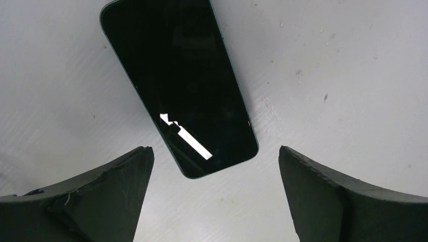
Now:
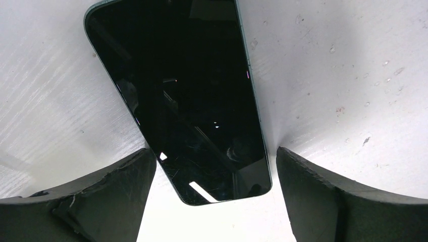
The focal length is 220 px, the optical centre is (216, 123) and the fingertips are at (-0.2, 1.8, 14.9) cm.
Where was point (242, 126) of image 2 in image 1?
[225, 91]
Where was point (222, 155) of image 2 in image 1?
[213, 121]
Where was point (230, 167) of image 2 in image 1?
[221, 132]
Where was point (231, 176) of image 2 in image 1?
[223, 141]
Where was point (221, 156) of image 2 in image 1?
[213, 122]
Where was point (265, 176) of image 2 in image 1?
[251, 138]
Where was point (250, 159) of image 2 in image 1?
[236, 121]
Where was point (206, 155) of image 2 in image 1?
[200, 122]
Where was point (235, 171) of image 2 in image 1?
[226, 135]
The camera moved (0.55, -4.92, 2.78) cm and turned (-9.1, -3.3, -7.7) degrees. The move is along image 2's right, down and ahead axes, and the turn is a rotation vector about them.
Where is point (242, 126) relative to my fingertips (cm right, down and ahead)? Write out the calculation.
In image 1: (225, 91)
Lens distortion: small
Without the rotation = (225, 91) rotated by (9.1, 3.3, 7.7) degrees = (245, 56)
Parallax in y = 56 - 126 = -70 px
Pixels from centre = 56 - 123 = -67 px
Depth = (focal length * move down - pixels from centre * move ahead) / parallax = (220 * (-4.92) - (-67) * 2.78) / (-70) = (-1082.4 - (-186.26)) / (-70) = -896.14 / (-70) = 12.8 cm
Right of the camera = (x - centre x) * depth / focal length = (242 - 216) * 12.8 / 220 = 1.5 cm
Down from the camera = (y - centre y) * depth / focal length = (126 - 123) * 12.8 / 220 = 0.2 cm
From the fingertips = (right, down, depth) - fingertips = (1.5, 0.2, 12.8) - (-0.2, 1.8, 14.9) = (1.7, -1.6, -2.1) cm
Between the fingers? no
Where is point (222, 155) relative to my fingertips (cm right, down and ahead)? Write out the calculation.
In image 1: (213, 121)
Lens distortion: small
Without the rotation = (213, 121) rotated by (9.1, 3.3, 7.7) degrees = (228, 86)
Parallax in y = 86 - 155 = -69 px
Pixels from centre = 86 - 123 = -37 px
Depth = (focal length * move down - pixels from centre * move ahead) / parallax = (220 * (-4.92) - (-37) * 2.78) / (-69) = (-1082.4 - (-102.86)) / (-69) = -979.54 / (-69) = 14.2 cm
Right of the camera = (x - centre x) * depth / focal length = (222 - 216) * 14.2 / 220 = 0.4 cm
Down from the camera = (y - centre y) * depth / focal length = (155 - 123) * 14.2 / 220 = 2.1 cm
From the fingertips = (right, down, depth) - fingertips = (0.4, 2.1, 14.2) - (-0.2, 1.8, 14.9) = (0.6, 0.3, -0.7) cm
Between the fingers? yes
